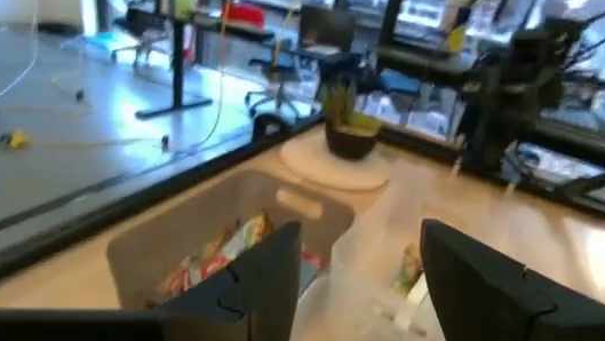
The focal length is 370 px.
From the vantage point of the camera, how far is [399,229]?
511 millimetres

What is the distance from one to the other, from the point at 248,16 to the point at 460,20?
150.8cm

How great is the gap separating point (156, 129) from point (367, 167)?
2.557 meters

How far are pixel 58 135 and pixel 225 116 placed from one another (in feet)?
4.261

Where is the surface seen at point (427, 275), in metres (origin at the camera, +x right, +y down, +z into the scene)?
(0.033, 0.028, 0.096)

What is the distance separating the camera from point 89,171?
2.217 m

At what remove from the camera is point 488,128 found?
692 millimetres

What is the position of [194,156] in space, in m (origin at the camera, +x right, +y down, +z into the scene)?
(-0.741, -0.099, 2.601)

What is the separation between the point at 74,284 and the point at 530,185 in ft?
2.423

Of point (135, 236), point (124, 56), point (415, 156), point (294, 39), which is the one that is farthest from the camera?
point (124, 56)

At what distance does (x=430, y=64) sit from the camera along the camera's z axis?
1.068 metres

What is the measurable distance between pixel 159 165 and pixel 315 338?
2.289 metres

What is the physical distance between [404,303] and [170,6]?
2.691m

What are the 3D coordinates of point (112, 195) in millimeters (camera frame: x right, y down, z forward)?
(-1024, 133, 2043)

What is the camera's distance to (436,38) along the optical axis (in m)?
1.225

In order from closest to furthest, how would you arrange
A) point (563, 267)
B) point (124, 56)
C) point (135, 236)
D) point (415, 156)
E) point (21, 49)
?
1. point (135, 236)
2. point (563, 267)
3. point (415, 156)
4. point (21, 49)
5. point (124, 56)

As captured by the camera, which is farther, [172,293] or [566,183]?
[566,183]

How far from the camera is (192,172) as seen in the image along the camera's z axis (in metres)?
0.522

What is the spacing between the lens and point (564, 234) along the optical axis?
57.6cm

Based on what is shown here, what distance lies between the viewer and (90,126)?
2742mm

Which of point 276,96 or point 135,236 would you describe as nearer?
point 135,236

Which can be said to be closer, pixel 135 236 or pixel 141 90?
pixel 135 236

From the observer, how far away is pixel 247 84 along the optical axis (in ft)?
13.350
